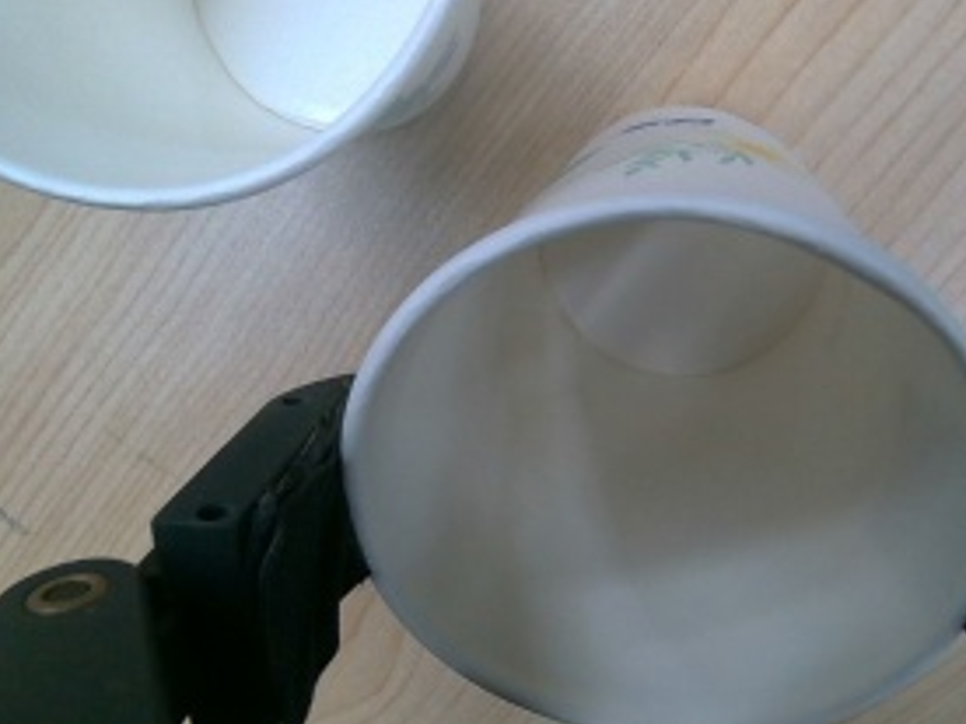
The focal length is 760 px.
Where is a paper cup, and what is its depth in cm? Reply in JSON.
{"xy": [684, 456], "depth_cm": 12.8}
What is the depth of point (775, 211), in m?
0.063
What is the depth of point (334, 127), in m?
0.073
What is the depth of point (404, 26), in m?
0.142
